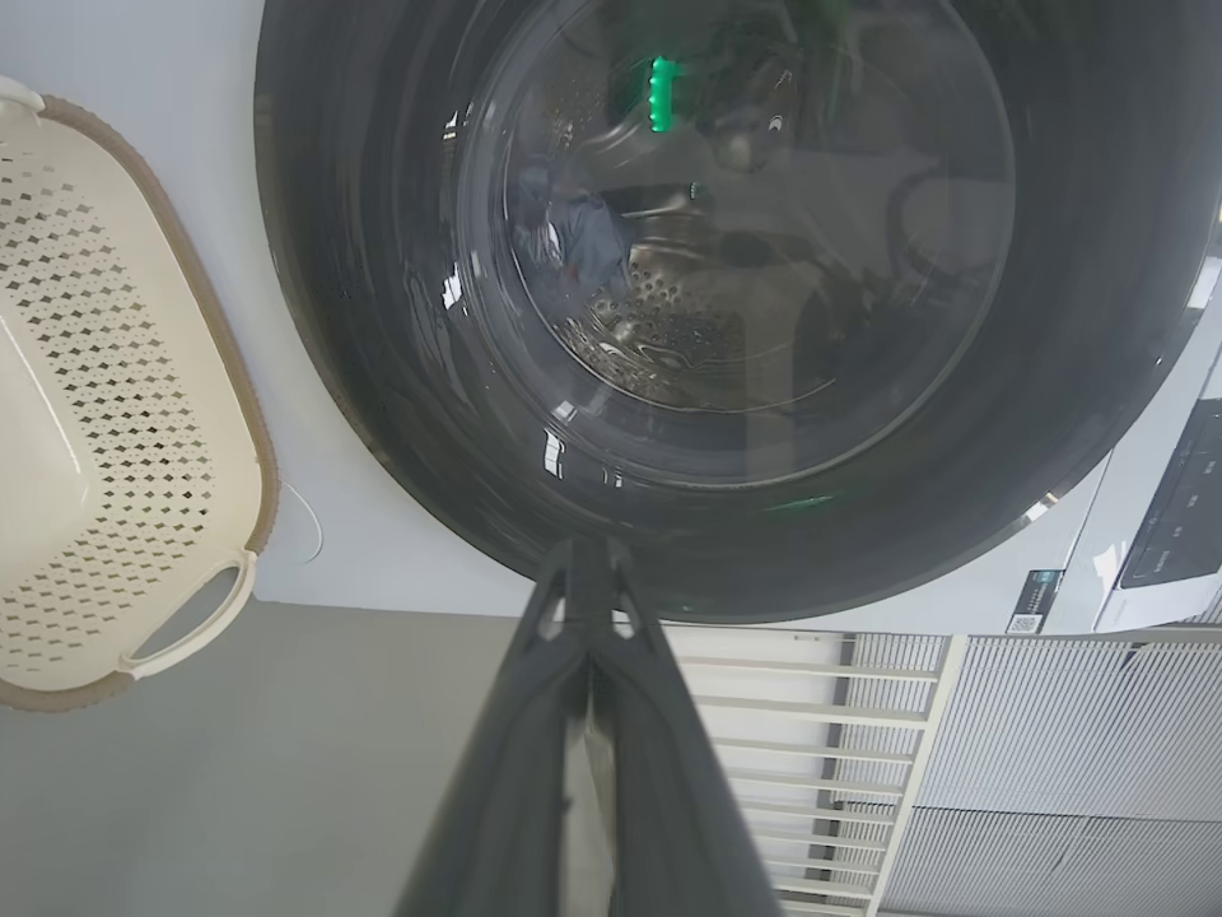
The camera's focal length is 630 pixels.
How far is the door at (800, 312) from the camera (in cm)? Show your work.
Physical size ≈ 45.6 cm
Endpoints: (292, 312), (1190, 312)
Size in the image = 1190 - 292 = 898 px
Distance = focal length × physical size / size in the image = 630 × 45.6 / 898 = 32.0 cm
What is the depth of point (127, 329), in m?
0.404
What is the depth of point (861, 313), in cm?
35.3
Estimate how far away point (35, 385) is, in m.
0.417
